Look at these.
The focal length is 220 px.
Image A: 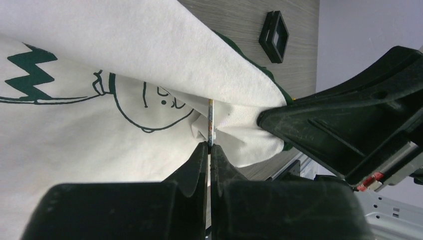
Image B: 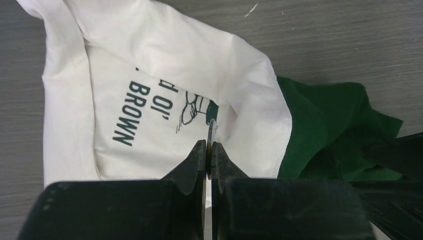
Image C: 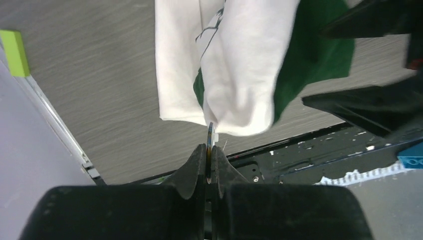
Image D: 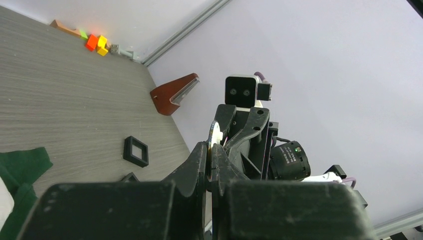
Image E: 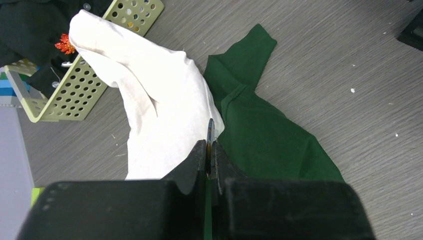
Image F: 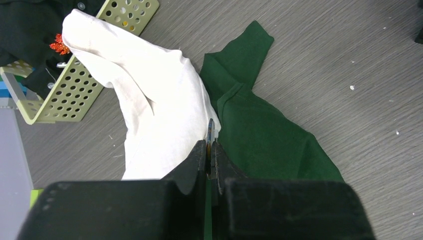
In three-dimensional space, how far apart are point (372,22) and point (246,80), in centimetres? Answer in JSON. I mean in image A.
{"value_cm": 65.0}
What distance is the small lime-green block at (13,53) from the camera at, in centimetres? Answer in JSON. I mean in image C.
{"value_cm": 36.2}
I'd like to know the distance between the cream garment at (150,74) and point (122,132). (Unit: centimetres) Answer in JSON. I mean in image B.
{"value_cm": 9.1}
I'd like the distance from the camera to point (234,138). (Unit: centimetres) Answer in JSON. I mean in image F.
{"value_cm": 20.6}
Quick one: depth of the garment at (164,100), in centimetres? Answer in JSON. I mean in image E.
{"value_cm": 32.9}
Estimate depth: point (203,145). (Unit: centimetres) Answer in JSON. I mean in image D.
{"value_cm": 13.2}
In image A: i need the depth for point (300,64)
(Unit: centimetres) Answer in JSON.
{"value_cm": 55.2}
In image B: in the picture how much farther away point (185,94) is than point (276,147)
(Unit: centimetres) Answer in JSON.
{"value_cm": 10.7}
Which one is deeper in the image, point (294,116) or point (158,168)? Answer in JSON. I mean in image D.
{"value": "point (294,116)"}
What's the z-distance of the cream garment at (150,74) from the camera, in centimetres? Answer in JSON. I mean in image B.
{"value_cm": 29.7}
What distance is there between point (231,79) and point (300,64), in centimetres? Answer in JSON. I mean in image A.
{"value_cm": 48.0}
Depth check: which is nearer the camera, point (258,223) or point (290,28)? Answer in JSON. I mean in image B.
{"value": "point (258,223)"}
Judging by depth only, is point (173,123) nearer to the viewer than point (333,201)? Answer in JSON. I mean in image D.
{"value": false}
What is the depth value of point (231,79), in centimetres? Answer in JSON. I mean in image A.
{"value_cm": 13.9}
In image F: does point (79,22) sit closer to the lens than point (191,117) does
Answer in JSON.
{"value": false}
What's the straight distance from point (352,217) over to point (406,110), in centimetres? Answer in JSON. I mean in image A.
{"value_cm": 15.8}
